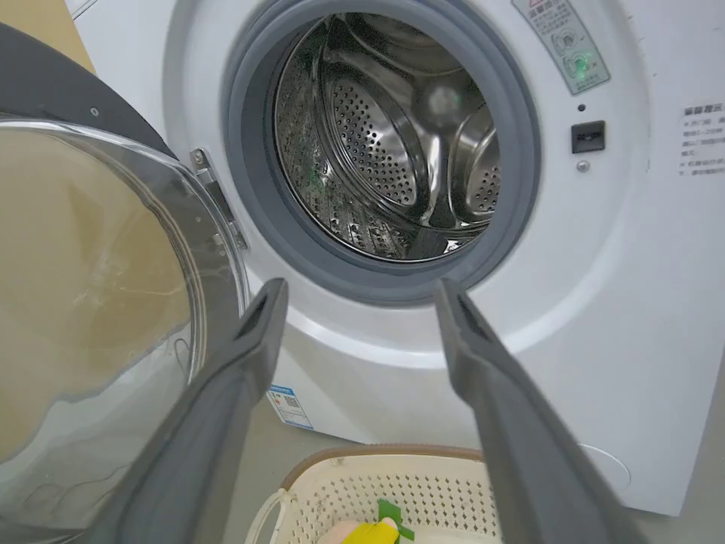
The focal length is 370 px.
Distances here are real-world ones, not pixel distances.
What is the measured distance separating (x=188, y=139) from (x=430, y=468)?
1.657ft

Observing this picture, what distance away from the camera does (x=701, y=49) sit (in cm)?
20.9

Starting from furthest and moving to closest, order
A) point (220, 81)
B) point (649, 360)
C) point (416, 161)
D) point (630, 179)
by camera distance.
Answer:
1. point (416, 161)
2. point (220, 81)
3. point (649, 360)
4. point (630, 179)

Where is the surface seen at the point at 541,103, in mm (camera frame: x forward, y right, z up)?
(276, 134, 127)

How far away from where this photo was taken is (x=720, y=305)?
28.0 centimetres

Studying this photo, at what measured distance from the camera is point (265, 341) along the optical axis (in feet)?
0.280

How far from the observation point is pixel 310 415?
651 mm

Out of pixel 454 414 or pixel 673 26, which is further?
pixel 454 414

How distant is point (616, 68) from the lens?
24.4 centimetres

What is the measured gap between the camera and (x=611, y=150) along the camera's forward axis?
0.890 feet

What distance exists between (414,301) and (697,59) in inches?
12.05

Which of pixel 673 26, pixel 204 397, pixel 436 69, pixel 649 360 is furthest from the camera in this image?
pixel 436 69

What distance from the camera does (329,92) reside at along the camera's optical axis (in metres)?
0.674

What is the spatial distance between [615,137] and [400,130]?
48.2 cm

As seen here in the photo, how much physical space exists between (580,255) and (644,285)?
0.173 feet

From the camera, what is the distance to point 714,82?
215mm

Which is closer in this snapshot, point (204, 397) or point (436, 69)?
point (204, 397)

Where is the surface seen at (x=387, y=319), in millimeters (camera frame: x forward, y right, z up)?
(464, 31, -59)

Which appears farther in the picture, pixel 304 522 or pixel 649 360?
pixel 304 522

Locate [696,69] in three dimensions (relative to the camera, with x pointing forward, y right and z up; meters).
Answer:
(0.215, 0.202, 0.122)

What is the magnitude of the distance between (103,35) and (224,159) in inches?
7.32

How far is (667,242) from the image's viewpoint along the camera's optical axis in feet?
0.895

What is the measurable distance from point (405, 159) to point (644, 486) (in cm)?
61.0
